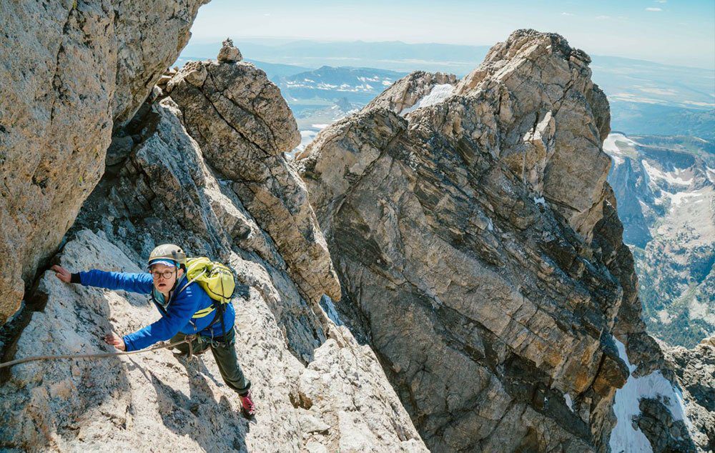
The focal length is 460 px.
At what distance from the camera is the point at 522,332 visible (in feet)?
120

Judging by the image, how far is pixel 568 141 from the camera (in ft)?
147

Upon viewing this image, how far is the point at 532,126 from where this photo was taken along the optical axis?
146 ft

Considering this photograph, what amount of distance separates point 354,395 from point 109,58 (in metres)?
11.2

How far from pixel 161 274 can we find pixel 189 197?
22.7 ft

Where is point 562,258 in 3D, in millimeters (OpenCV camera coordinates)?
(17254, 2680, 38906)

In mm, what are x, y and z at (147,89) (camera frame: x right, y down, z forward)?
(-6676, -4356, 14695)

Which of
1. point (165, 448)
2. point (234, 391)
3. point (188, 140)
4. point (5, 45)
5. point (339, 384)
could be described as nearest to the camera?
point (5, 45)

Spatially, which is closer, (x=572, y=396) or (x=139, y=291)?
(x=139, y=291)

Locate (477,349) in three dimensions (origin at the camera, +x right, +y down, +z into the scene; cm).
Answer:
(922, 944, 3556)

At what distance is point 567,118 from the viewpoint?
1766 inches

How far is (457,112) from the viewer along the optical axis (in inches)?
1603

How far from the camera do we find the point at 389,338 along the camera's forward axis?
3528cm

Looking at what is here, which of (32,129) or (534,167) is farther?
(534,167)

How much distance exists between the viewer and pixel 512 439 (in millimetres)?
35562

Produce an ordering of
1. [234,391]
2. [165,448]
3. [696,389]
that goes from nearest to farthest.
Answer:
[165,448], [234,391], [696,389]

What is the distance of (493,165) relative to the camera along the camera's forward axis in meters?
39.9

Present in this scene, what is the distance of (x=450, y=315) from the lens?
36.3 metres

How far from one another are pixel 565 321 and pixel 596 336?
10.9 feet

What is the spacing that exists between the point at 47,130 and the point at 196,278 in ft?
11.4

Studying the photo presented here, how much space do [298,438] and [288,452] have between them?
112 centimetres

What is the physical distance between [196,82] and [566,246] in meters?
32.2

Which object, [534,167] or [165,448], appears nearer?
[165,448]
